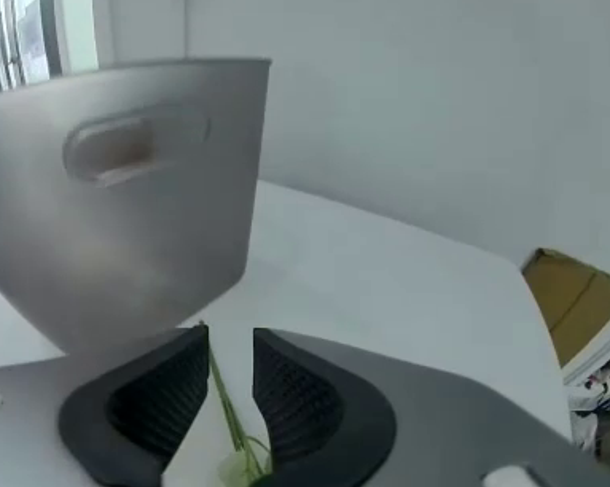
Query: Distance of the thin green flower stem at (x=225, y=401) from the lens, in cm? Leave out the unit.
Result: 17.0
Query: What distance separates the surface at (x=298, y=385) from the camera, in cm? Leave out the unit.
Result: 7.9
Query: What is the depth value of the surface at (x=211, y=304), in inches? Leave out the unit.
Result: 8.9
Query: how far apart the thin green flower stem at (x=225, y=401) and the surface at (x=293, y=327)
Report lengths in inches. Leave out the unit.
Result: 3.5
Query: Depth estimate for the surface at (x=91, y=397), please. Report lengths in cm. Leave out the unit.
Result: 4.4
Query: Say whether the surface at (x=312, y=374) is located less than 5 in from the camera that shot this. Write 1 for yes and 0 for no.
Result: 1
